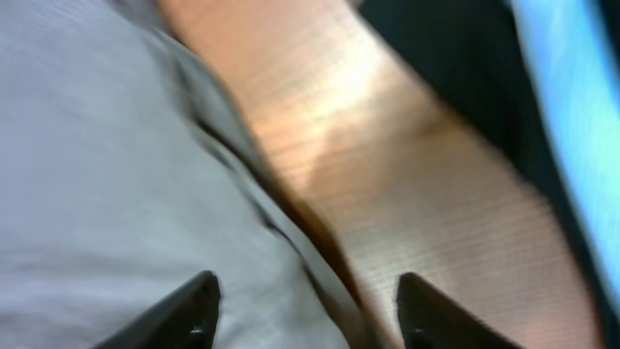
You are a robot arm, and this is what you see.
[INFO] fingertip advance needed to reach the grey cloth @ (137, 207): 9.2 centimetres
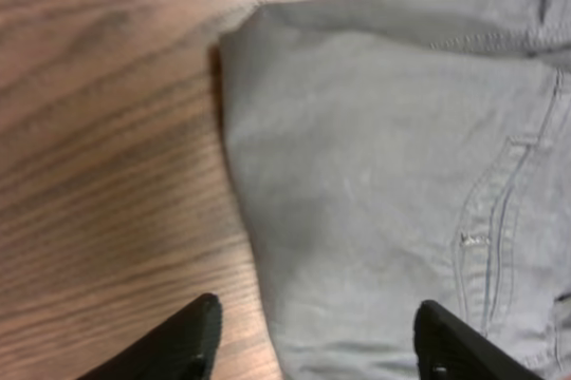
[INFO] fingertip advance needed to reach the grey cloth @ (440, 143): 13.0 centimetres
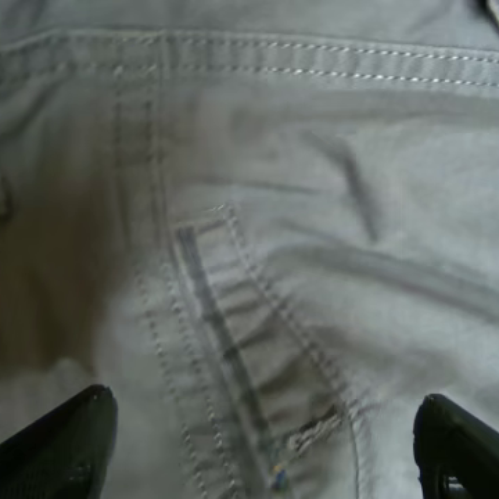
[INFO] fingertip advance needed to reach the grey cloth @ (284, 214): 6.3 centimetres
